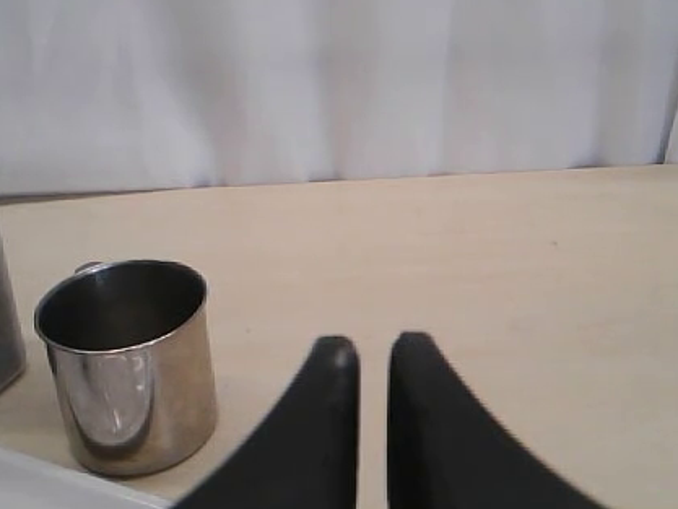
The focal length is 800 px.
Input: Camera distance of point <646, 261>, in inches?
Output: 23.2 inches.
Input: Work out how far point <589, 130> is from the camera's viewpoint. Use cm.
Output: 72.1 centimeters.
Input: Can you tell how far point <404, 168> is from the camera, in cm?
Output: 72.6 centimeters.
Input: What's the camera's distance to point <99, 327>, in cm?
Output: 43.7 centimeters.
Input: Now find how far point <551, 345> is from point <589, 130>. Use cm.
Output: 29.4 centimeters.
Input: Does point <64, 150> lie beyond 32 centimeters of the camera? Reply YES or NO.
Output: YES.
